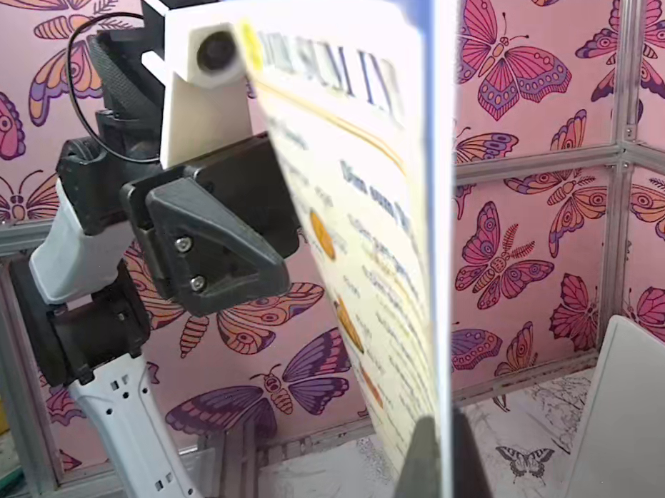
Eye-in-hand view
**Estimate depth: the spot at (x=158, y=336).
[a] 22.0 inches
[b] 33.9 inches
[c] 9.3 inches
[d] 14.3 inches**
b

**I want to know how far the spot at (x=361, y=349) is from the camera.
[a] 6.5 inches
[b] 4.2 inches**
a

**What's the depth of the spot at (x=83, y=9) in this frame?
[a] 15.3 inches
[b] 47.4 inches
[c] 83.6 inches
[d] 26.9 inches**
d

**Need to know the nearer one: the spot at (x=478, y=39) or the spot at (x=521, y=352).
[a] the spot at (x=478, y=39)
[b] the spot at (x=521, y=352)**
a

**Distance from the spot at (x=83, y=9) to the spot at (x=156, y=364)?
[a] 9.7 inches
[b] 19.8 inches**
b

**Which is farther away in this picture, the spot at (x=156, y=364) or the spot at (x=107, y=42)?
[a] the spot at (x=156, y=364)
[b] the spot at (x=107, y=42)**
a

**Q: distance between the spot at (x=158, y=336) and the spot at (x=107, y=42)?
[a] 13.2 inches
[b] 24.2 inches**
b

